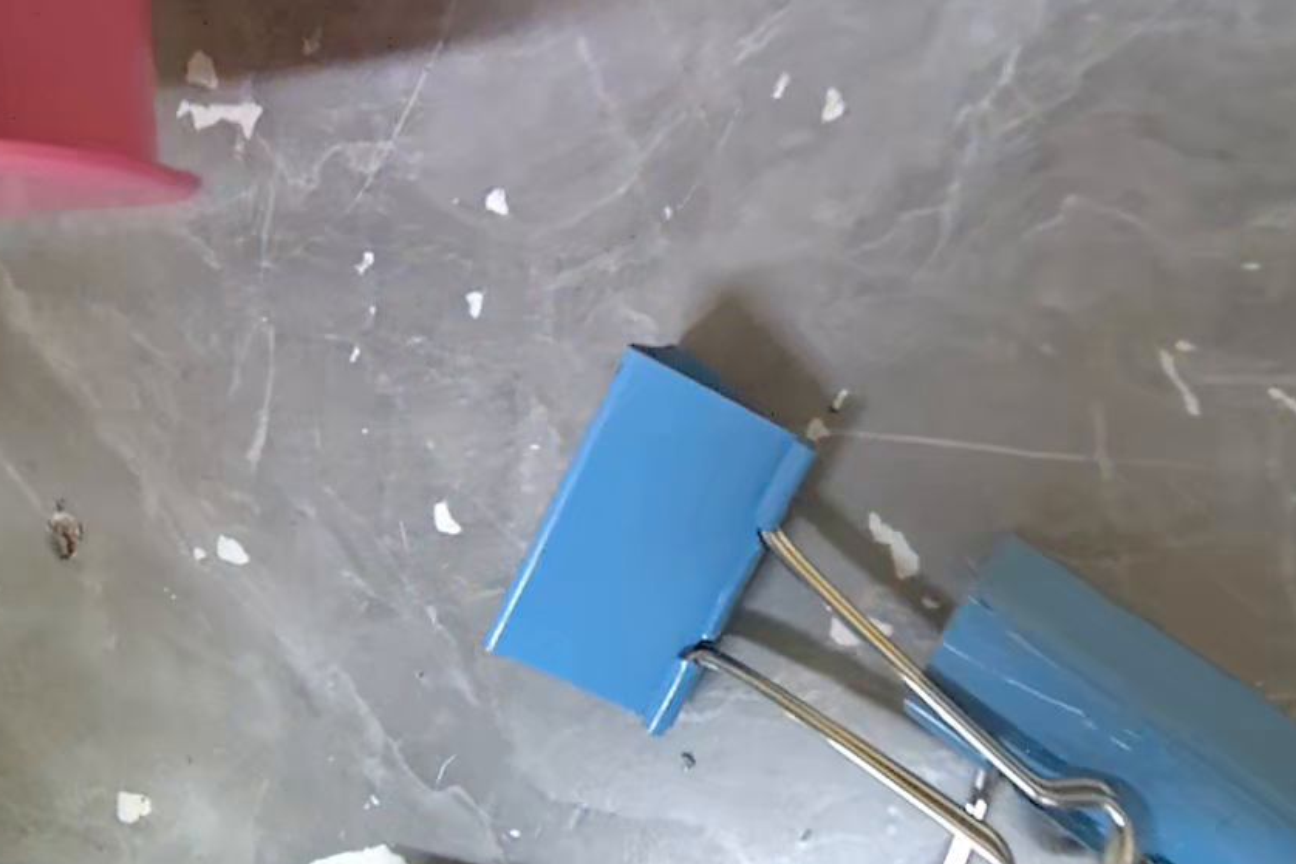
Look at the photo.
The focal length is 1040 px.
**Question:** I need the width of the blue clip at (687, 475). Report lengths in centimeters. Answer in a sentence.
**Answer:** The blue clip at (687, 475) measures 3.3 centimeters across.

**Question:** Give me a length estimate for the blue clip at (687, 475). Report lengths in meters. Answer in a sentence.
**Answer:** Judging from the image, the blue clip at (687, 475) is about 0.051 meters long.

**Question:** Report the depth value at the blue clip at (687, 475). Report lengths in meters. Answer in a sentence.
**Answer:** From the viewpoint of this photo, the blue clip at (687, 475) is 0.161 meters away.

